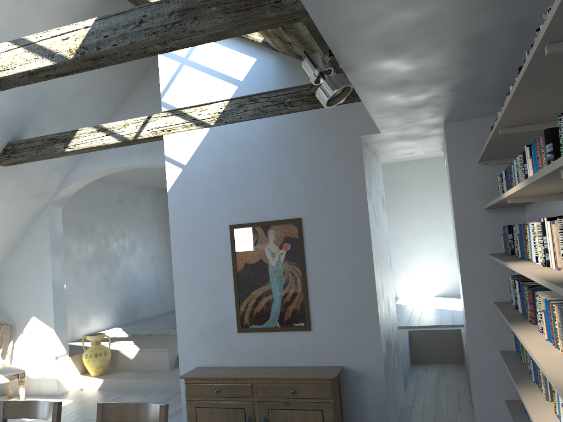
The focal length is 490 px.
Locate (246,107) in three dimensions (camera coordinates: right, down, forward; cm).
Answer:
(-35, -102, 482)

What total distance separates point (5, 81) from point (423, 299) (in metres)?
8.69

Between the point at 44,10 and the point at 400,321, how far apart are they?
6274mm

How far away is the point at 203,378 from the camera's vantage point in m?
4.42

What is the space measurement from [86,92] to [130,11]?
3551mm

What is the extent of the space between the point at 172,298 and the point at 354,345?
27.2ft

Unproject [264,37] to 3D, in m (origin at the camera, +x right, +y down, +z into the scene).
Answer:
(-0.15, -1.56, 4.36)

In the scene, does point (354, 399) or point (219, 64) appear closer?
point (354, 399)

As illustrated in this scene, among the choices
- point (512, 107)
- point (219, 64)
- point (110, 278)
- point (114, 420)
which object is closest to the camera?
point (512, 107)

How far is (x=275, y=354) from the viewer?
4.59 meters

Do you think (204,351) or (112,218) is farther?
(112,218)

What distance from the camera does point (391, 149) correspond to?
5.25m

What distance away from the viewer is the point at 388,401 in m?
4.33

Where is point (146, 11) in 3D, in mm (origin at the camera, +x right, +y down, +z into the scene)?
(-798, -1182, 2884)

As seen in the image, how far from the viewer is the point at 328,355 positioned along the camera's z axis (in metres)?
4.44

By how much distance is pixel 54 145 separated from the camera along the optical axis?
5.54 metres

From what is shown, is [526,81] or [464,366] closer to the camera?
[526,81]

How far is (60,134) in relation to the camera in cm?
553

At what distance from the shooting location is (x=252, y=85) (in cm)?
479

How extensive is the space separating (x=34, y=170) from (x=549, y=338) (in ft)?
20.2

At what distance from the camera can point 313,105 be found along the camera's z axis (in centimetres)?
460

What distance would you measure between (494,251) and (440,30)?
2366mm

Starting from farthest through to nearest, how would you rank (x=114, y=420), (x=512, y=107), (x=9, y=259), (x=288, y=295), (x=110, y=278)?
1. (x=110, y=278)
2. (x=9, y=259)
3. (x=288, y=295)
4. (x=114, y=420)
5. (x=512, y=107)
